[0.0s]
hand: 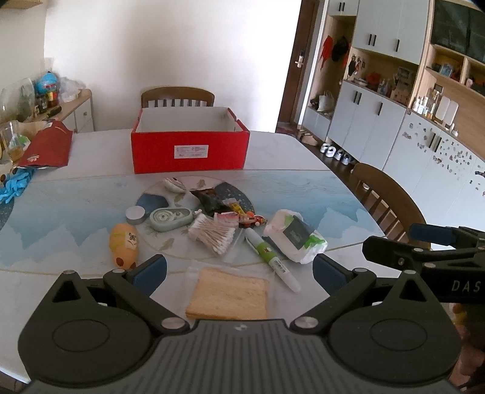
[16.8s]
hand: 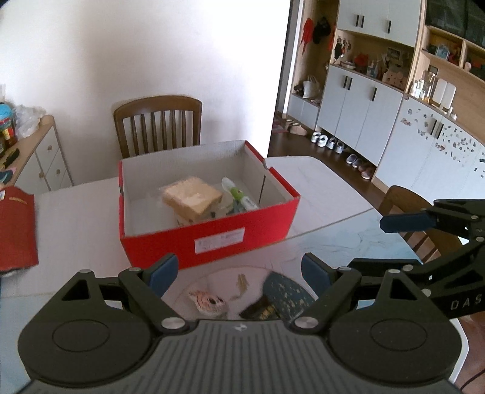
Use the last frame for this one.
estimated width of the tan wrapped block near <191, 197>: 0.091 meters
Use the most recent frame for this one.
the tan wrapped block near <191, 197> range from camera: 0.386 meters
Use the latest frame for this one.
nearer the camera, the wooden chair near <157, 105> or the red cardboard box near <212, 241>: the red cardboard box
